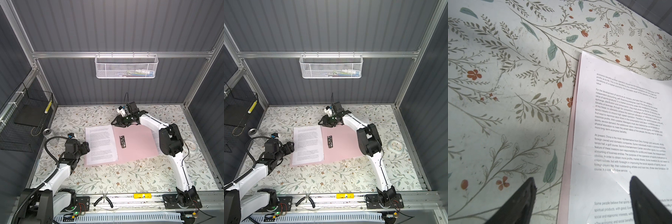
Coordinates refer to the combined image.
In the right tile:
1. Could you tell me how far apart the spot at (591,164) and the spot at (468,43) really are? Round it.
~0.22 m
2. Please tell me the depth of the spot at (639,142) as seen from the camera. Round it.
~0.19 m
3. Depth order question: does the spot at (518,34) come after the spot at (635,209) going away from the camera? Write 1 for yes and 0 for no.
1
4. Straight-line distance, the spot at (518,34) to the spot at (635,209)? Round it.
~0.25 m
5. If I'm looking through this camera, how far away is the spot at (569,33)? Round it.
~0.24 m
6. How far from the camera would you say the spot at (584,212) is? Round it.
~0.15 m
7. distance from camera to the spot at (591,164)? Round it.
~0.17 m
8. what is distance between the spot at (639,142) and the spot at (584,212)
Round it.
~0.13 m
